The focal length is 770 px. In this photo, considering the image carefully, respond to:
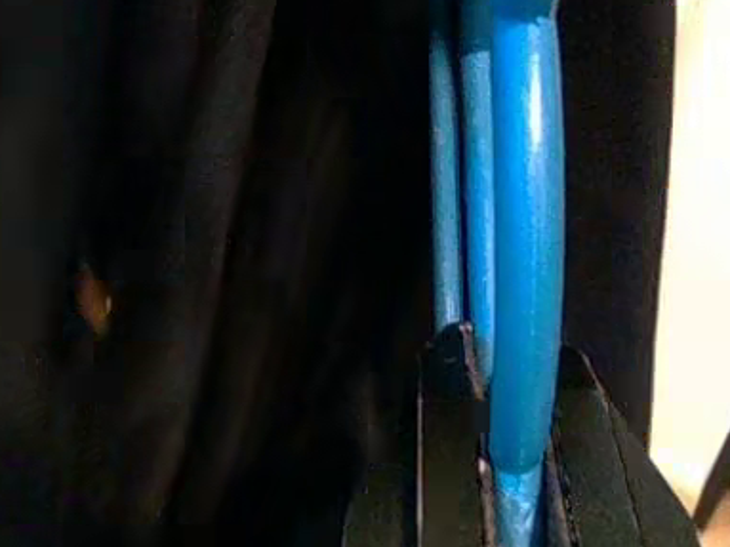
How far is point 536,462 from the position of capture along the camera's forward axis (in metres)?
0.07

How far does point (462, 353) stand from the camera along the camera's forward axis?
0.287ft

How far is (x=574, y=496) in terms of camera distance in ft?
0.24

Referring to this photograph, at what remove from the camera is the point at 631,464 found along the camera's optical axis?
0.07 metres

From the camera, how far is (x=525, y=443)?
0.241ft

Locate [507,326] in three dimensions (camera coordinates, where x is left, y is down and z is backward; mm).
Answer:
(-13, 5, -70)

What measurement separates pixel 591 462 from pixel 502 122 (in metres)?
0.04

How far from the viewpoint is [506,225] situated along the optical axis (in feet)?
0.22

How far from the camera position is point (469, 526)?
72mm

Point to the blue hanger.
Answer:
(523, 176)

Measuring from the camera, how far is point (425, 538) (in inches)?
2.76

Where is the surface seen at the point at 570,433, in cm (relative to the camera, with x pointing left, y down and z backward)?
(-2.1, 1.7, -7.9)

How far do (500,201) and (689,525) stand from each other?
0.117 ft

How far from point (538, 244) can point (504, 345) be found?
0.034 ft
